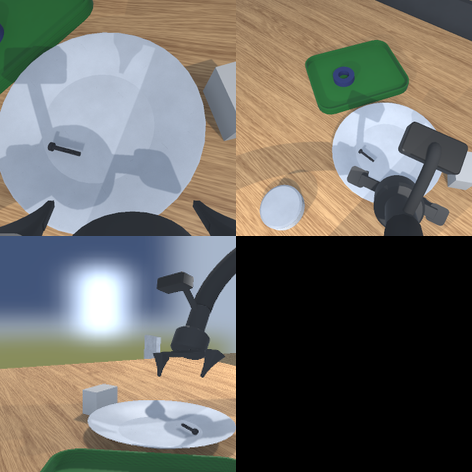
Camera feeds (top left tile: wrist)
(1) Could you work out the full three-part move from my fingertips to the tray?
1. right by 162 mm, up by 178 mm and forward by 246 mm
2. left by 162 mm, down by 178 mm and forward by 246 mm
3. left by 162 mm, up by 178 mm and forward by 246 mm
4. right by 162 mm, down by 178 mm and forward by 246 mm
Solution: 3
(2) The plate — depth?
1. 58 mm
2. 271 mm
3. 126 mm
4. 27 mm
Solution: 2
(3) Right or left: which way to slide the gripper toward the plate?
1. right
2. left
Solution: 2
